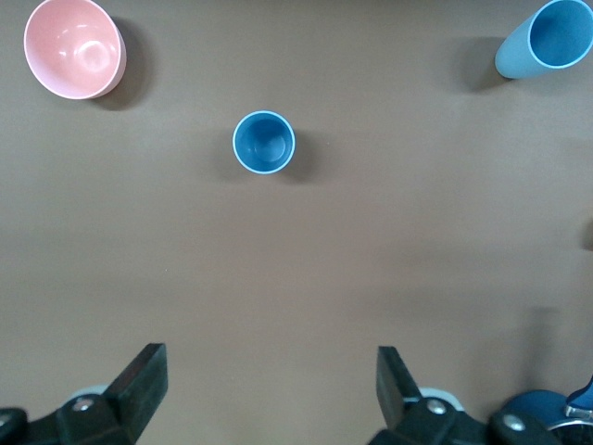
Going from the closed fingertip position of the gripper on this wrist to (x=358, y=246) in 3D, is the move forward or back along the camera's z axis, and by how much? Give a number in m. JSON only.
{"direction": "forward", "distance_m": 0.417}

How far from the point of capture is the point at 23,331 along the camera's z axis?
62.8 cm

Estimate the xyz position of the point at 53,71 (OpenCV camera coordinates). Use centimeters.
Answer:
(-35.7, -22.1, 51.6)

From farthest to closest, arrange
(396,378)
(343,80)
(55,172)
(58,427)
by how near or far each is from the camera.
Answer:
(55,172), (343,80), (396,378), (58,427)

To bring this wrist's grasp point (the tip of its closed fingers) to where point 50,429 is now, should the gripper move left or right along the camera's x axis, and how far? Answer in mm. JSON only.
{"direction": "left", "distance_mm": 58}

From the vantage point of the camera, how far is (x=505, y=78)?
1.737ft

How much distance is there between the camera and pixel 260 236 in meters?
0.583

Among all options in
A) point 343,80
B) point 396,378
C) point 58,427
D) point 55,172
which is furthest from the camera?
point 55,172

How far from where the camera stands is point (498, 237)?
1.870ft

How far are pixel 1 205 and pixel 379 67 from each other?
64.9 centimetres

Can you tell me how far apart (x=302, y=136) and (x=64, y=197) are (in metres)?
0.403

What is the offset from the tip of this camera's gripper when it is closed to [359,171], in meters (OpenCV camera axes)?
(0.105, -0.141, 0.397)

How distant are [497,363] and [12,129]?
88.8cm

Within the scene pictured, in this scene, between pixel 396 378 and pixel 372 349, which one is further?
pixel 372 349

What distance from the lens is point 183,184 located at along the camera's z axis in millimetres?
573

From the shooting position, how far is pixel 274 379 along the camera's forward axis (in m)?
0.627

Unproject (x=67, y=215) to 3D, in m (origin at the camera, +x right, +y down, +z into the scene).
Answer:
(-0.384, -0.014, 0.589)

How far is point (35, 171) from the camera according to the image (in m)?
0.578

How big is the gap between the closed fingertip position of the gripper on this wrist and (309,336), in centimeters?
46.7

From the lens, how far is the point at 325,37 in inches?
20.82

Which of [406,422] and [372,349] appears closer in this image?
[406,422]

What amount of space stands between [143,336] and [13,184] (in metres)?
0.328

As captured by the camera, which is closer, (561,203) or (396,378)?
(396,378)

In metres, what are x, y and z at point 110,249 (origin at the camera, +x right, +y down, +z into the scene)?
(-0.315, 0.043, 0.596)

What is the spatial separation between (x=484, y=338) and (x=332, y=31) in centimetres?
55.0

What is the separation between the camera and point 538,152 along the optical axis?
1.790ft

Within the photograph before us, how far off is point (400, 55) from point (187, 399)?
675 mm
